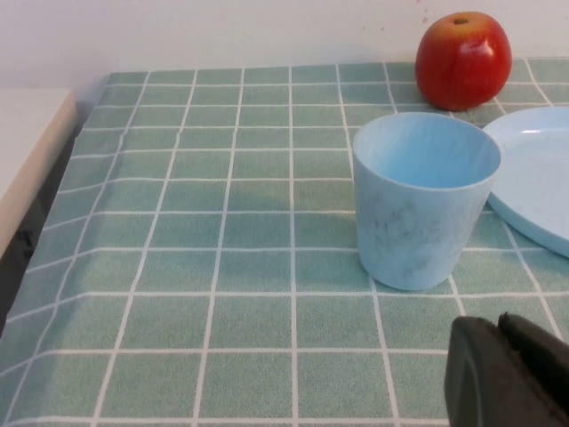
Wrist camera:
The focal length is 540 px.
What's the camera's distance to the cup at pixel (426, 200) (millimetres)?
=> around 276 millimetres
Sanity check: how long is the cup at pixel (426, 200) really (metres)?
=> around 0.107 metres
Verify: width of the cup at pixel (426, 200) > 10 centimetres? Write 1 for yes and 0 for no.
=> 0
